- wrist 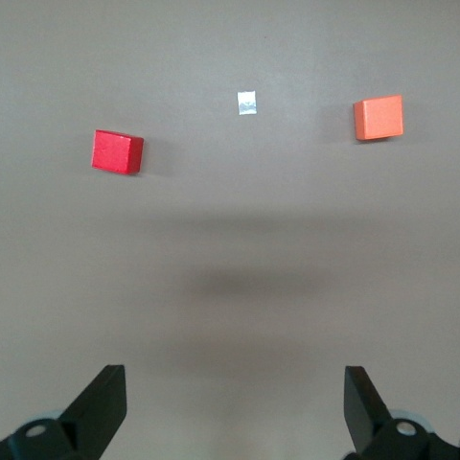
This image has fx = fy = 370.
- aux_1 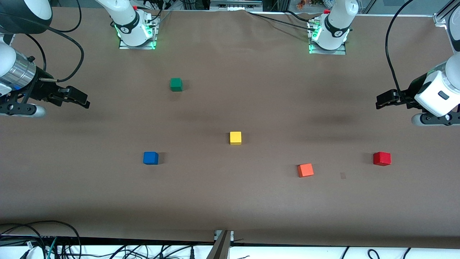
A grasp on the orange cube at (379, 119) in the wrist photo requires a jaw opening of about 6 cm.
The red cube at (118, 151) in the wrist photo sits 49 cm from the camera.
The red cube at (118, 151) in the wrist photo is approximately 7 cm in width.
